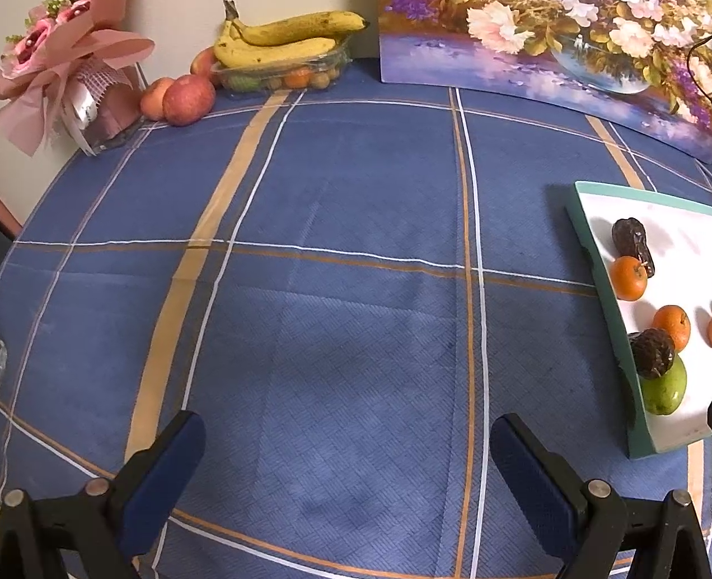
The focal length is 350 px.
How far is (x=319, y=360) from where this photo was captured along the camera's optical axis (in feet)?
0.724

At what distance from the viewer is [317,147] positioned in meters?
0.333

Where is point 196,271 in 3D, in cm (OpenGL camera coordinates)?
(-13.3, 1.7, -26.7)

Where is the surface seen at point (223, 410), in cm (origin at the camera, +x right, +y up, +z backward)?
(-8.8, -8.0, -20.7)

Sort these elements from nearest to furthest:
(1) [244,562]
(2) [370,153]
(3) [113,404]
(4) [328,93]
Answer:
1. (1) [244,562]
2. (3) [113,404]
3. (2) [370,153]
4. (4) [328,93]

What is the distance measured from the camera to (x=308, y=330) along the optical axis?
0.760 feet

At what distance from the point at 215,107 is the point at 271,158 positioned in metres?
0.190

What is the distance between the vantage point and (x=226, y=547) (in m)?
0.158

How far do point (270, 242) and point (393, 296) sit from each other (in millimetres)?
110

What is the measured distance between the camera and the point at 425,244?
262 millimetres

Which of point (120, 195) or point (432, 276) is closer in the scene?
point (432, 276)

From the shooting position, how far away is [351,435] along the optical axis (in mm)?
195

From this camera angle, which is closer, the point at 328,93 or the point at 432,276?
the point at 432,276

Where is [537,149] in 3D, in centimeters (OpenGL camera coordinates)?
(19.6, 15.4, -31.5)

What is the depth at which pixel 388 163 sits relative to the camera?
0.311 m

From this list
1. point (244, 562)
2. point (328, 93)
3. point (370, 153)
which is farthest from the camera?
point (328, 93)

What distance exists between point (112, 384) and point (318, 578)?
212 mm

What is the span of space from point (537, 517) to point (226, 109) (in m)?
0.516

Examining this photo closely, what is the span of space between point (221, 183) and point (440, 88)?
30.4 centimetres

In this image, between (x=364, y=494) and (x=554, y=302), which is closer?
(x=364, y=494)

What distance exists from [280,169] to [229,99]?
22.0 cm

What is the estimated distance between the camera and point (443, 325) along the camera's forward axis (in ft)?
0.745

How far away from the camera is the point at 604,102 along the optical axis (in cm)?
34.0
